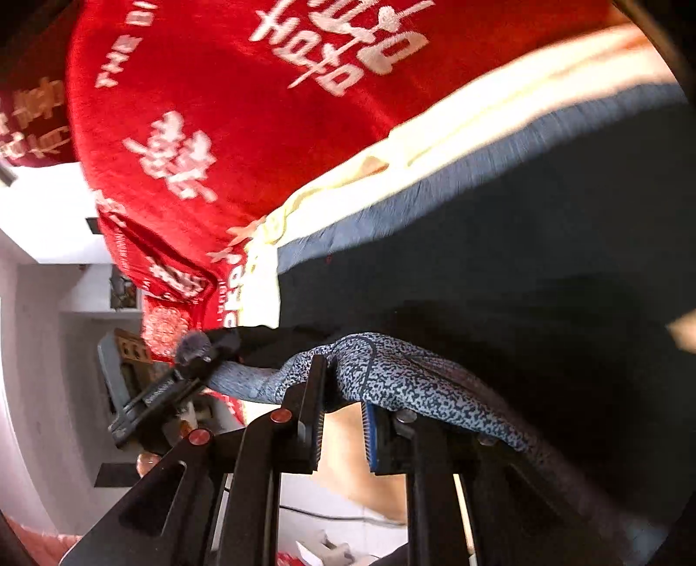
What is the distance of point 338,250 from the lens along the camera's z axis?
33.4 cm

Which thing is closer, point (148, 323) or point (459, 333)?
point (459, 333)

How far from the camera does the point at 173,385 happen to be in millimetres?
196

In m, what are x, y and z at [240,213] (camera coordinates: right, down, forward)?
(-0.201, -0.166, 0.491)

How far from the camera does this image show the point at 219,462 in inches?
2.47

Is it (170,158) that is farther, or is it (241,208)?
(241,208)

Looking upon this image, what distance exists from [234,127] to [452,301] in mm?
338

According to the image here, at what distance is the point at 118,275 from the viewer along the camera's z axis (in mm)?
2349

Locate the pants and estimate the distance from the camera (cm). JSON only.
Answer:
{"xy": [543, 243], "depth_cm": 14.6}

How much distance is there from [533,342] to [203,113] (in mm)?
435

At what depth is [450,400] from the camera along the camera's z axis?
0.076 meters

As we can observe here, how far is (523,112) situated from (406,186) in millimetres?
150

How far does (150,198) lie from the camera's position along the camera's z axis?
456mm

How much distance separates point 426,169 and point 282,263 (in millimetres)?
269

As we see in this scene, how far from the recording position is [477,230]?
0.627ft

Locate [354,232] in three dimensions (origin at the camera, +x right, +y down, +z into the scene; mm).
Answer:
(16, -78, 319)

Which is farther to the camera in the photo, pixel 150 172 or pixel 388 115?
pixel 150 172

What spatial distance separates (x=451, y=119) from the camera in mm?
214
